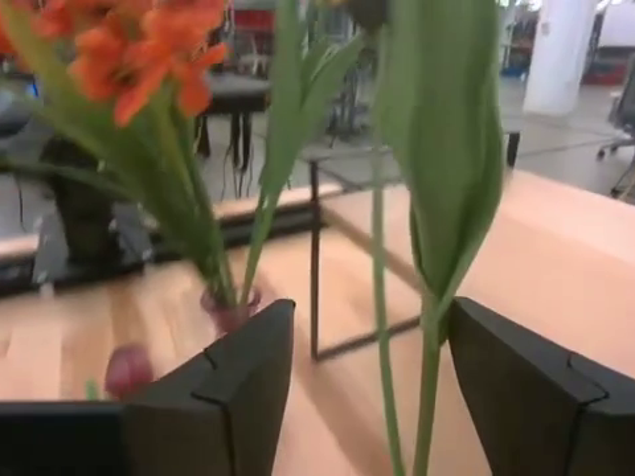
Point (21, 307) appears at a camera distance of 46.1 cm.
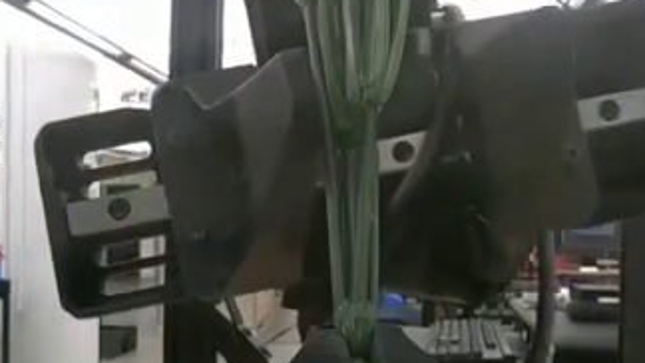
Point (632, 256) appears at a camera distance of 47.8 cm.
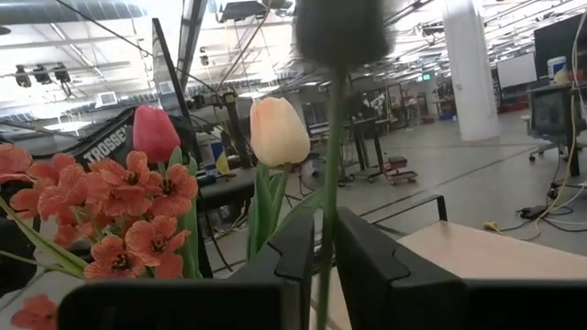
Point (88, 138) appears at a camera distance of 44.5 cm.
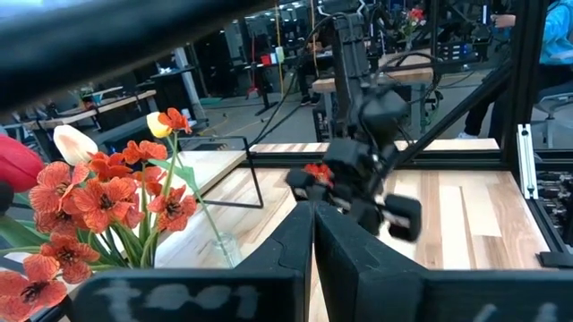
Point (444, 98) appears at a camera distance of 269.1 cm.
